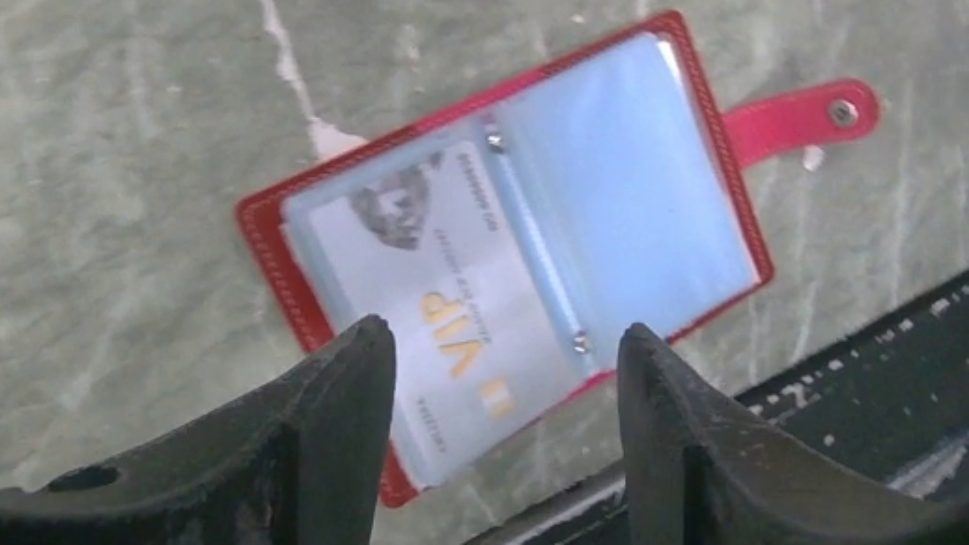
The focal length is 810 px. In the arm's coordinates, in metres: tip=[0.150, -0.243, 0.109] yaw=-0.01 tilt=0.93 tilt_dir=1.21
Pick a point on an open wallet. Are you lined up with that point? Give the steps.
Open wallet: pixel (568, 208)
Where the gripper would land if lowered straight down: (384, 289)
Gap right in the image: about 0.059 m
Gap up in the image: about 0.024 m
Image right, in the arm's axes = (cos(yaw), sin(yaw)) = (cos(-0.01), sin(-0.01)) = (1.000, -0.010)
Image up, in the arm's axes = (-sin(yaw), cos(yaw)) = (0.010, 1.000)
Move = gap right * image right + gap up * image up = 0.059 * (1.000, -0.010) + 0.024 * (0.010, 1.000) = (0.059, 0.023) m
Goal = tip + move = (0.150, -0.243) + (0.059, 0.023) = (0.209, -0.220) m
Distance to move = sqrt(0.059^2 + 0.023^2) = 0.063 m
Lined up (within 0.02 m)? 0.063 >= 0.02, so no
